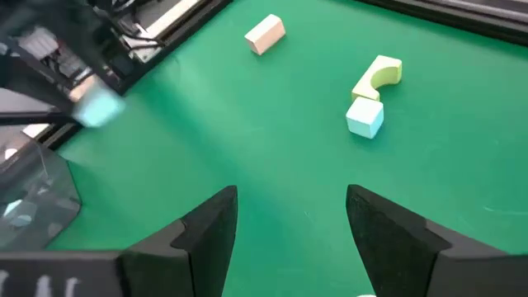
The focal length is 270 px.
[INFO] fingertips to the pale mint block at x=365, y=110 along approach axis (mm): 183
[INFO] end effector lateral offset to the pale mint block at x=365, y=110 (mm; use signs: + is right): +96
